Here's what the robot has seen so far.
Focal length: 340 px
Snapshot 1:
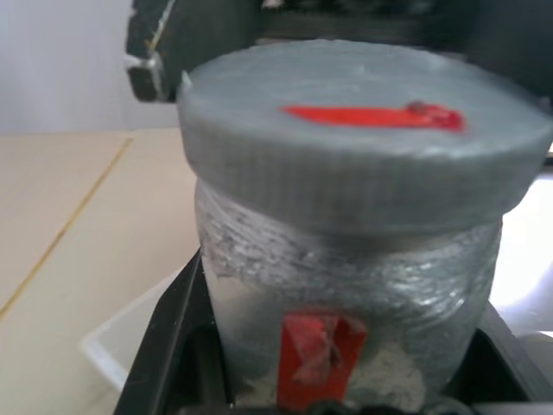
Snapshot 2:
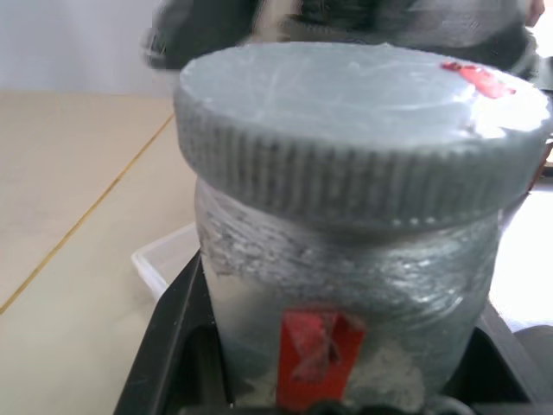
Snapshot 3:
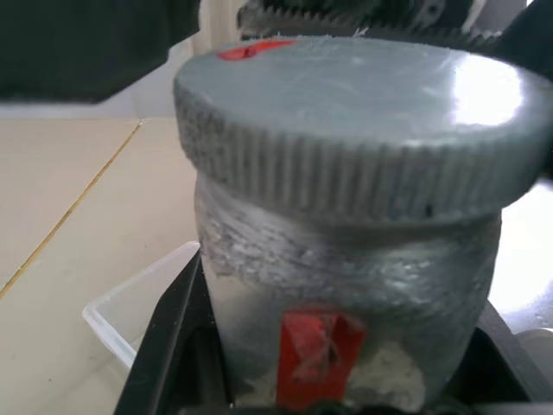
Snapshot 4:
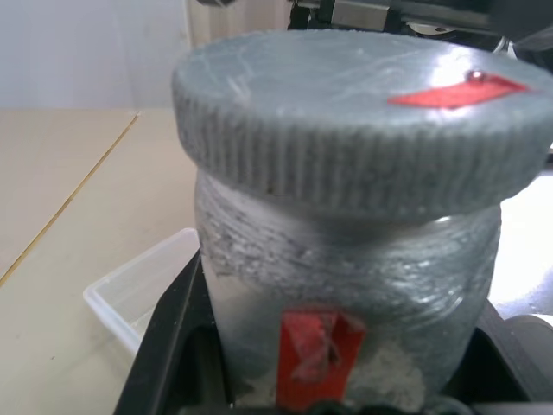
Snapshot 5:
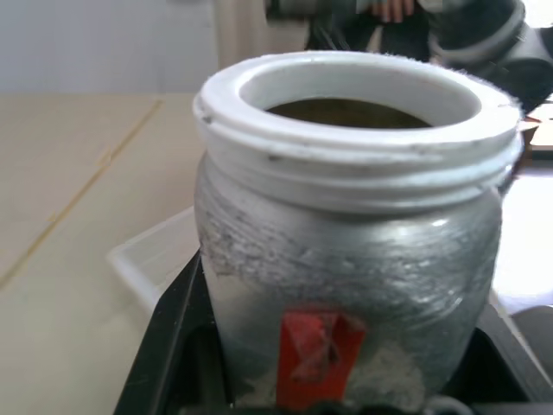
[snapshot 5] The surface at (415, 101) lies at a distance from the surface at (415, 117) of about 0.003 m.
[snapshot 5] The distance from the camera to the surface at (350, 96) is 0.066 m.
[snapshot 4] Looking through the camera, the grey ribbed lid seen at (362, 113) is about 0.047 m away.
